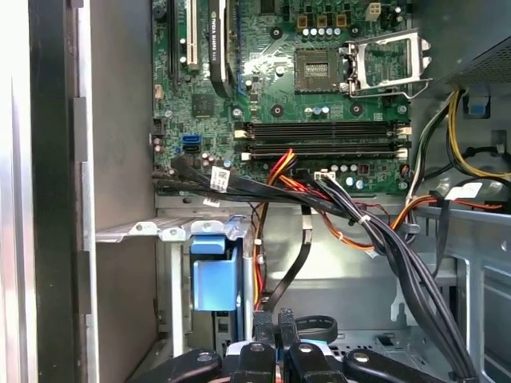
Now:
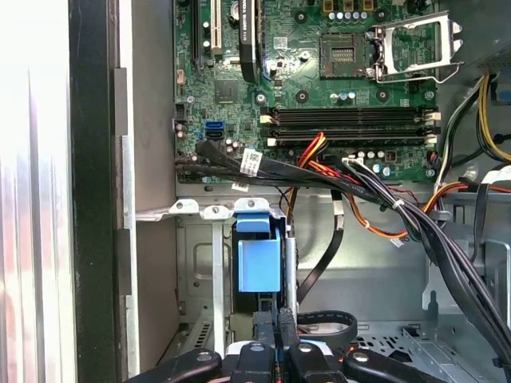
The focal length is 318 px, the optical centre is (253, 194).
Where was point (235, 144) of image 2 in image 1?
[211, 158]
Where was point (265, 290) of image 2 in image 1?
[220, 309]
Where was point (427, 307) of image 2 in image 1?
[396, 319]
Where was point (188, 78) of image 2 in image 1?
[166, 93]
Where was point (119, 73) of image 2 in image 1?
[78, 102]
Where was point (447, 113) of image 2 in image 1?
[419, 127]
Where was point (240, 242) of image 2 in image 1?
[196, 262]
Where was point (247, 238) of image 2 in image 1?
[204, 258]
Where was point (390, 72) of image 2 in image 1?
[363, 87]
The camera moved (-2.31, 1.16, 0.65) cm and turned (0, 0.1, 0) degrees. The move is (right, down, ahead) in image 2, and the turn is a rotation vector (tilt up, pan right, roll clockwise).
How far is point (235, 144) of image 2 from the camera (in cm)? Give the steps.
In image 1: (211, 158)
Lens distortion: small
With the camera's turn undone = (211, 158) rotated by (0, -0.1, 0) degrees = (210, 158)
Shift in x = 210 - 235 = -25 px
Pixels from centre = 210 - 253 = -43 px
Depth = (focal length * move right - pixels from centre * move ahead) / shift = (318 * (-2.31) - (-43) * 0.65) / (-25) = (-734.58 - (-27.95)) / (-25) = -706.63 / (-25) = 28.3 cm
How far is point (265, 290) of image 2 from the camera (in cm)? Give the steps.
In image 1: (220, 309)
Lens distortion: small
With the camera's turn undone = (220, 309) rotated by (0, -0.1, 0) degrees = (219, 309)
Shift in x = 219 - 265 = -46 px
Pixels from centre = 219 - 253 = -34 px
Depth = (focal length * move right - pixels from centre * move ahead) / shift = (318 * (-2.31) - (-34) * 0.65) / (-46) = (-734.58 - (-22.1)) / (-46) = -712.48 / (-46) = 15.5 cm
